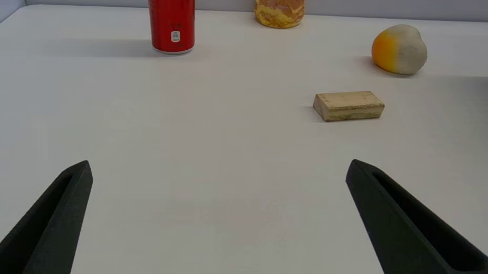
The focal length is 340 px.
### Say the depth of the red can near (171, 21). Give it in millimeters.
410 mm

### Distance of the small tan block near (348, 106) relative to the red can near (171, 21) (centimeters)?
23.2 cm

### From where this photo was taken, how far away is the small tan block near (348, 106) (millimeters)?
331 mm

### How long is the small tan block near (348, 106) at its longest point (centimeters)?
6.8 cm

